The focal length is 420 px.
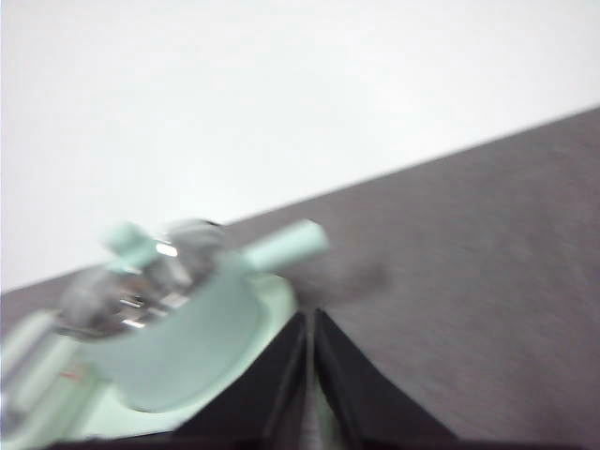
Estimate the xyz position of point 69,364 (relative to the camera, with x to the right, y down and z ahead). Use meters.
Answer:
(-0.219, 0.130, 0.392)

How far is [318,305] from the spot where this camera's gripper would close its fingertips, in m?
0.368

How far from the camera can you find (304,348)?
0.104m

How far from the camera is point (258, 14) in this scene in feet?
2.116

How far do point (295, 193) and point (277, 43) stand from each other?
0.255m

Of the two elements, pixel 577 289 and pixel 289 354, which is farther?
pixel 577 289

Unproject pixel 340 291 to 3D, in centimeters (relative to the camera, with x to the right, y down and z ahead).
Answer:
(3.9, 7.9, 49.3)

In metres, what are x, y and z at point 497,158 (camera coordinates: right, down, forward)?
(0.285, -0.097, 0.637)

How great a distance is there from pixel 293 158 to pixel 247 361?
1.474ft

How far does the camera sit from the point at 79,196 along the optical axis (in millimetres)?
824

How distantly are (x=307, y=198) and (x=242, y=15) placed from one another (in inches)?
12.40

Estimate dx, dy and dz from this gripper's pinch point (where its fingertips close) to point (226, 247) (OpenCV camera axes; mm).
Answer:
(-71, -9, 241)

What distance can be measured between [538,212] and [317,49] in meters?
0.398

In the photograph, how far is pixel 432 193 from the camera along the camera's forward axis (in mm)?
616

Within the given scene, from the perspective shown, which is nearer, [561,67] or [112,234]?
[112,234]

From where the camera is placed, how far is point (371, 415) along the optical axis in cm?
7.2

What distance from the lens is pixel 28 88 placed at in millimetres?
732

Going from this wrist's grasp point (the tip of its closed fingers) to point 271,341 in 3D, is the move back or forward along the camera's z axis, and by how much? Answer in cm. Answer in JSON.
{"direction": "back", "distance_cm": 2.2}

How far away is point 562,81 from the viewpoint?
642mm

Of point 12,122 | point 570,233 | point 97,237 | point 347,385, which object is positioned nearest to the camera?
point 347,385

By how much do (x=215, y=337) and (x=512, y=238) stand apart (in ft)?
1.079

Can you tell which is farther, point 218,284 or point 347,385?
point 218,284

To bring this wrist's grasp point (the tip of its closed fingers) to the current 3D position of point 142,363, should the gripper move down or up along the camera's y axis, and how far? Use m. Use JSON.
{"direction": "down", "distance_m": 0.078}

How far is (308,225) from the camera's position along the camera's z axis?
0.385 metres

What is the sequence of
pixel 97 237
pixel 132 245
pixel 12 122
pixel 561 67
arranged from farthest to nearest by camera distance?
pixel 97 237, pixel 12 122, pixel 561 67, pixel 132 245

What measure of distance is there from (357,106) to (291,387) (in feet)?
2.134

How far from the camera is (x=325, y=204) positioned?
2.361ft
